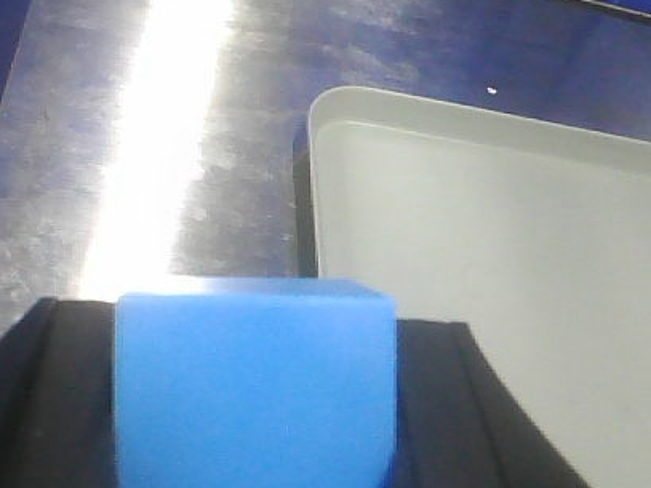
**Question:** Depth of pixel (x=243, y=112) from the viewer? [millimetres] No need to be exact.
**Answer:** about 384 millimetres

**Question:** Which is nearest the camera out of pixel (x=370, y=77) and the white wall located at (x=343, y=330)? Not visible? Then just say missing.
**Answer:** missing

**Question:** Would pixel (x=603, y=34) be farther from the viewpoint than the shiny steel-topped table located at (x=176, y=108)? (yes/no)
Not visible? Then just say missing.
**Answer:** yes

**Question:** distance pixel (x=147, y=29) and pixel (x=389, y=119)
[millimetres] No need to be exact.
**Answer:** about 132 millimetres

